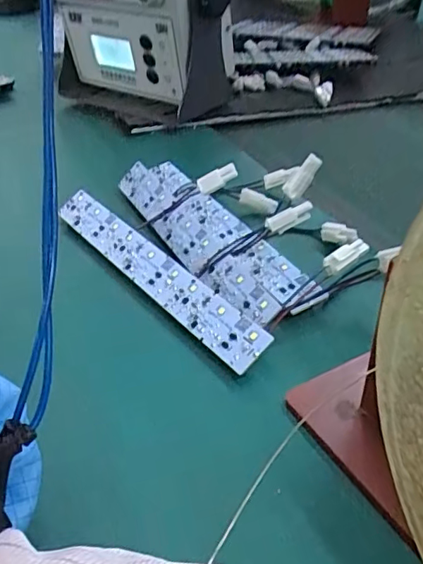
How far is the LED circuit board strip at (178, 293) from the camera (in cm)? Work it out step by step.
Edges: (73, 196), (258, 358)
True size ~ 14.3 cm
Size in the image = sqrt((258 - 73)**2 + (358 - 196)**2) = 246 px
Focal length ~ 550 px
Depth = focal length * true size / size in the image = 550 * 14.3 / 246 = 32.0 cm
